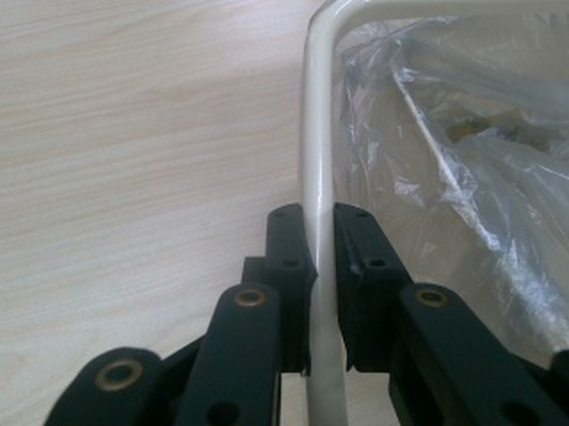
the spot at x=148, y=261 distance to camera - 9.9 inches
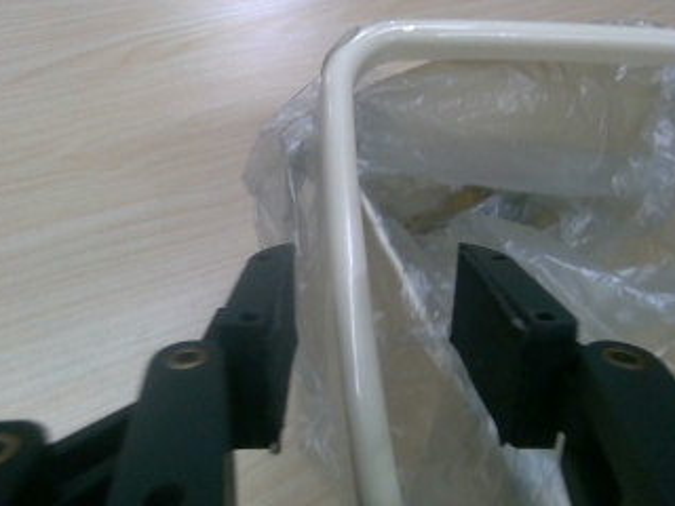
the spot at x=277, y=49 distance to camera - 13.1 inches
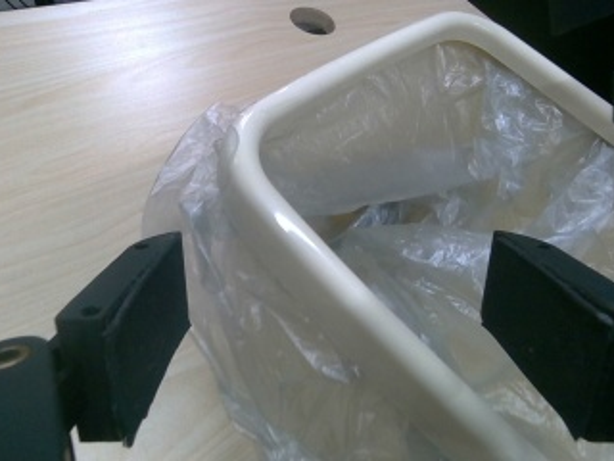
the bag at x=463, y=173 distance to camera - 7.9 inches
